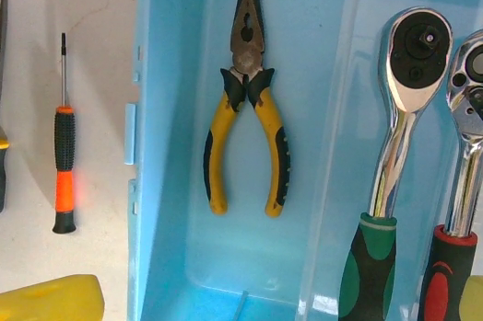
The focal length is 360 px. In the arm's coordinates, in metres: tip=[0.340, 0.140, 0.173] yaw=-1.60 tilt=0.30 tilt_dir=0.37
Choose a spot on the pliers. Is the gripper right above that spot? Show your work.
Pliers: at (246, 79)
Spot straight below the gripper: (308, 171)
Gap right in the image ≈ -0.039 m
Gap up in the image ≈ 0.060 m
Image right, in the arm's axes = (cos(yaw), sin(yaw)) = (cos(-1.60), sin(-1.60)) = (-0.029, -1.000)
Image up, in the arm's axes = (-sin(yaw), cos(yaw)) = (1.000, -0.029)
Move = gap right × image right + gap up × image up = -0.039 × (-0.029, -1.000) + 0.060 × (1.000, -0.029) = (0.061, 0.037) m
New position = tip + move = (0.340, 0.140) + (0.061, 0.037) = (0.401, 0.177) m
Length of the move = √(0.061² + 0.037²) = 0.071 m
Lined up (within 0.02 m)? 0.071 ≥ 0.02, so no
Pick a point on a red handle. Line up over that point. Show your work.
Red handle: at (449, 266)
Spot straight below the gripper: (308, 171)
Gap right in the image ≈ 0.065 m
Gap up in the image ≈ -0.021 m
Image right, in the arm's axes = (cos(yaw), sin(yaw)) = (cos(-1.60), sin(-1.60)) = (-0.029, -1.000)
Image up, in the arm's axes = (-sin(yaw), cos(yaw)) = (1.000, -0.029)
Move = gap right × image right + gap up × image up = 0.065 × (-0.029, -1.000) + (-0.021) × (1.000, -0.029) = (-0.023, -0.064) m
New position = tip + move = (0.340, 0.140) + (-0.023, -0.064) = (0.317, 0.076) m
Length of the move = √((-0.023)² + (-0.064)²) = 0.068 m
Lined up already (within 0.02 m)? 0.068 ≥ 0.02, so no
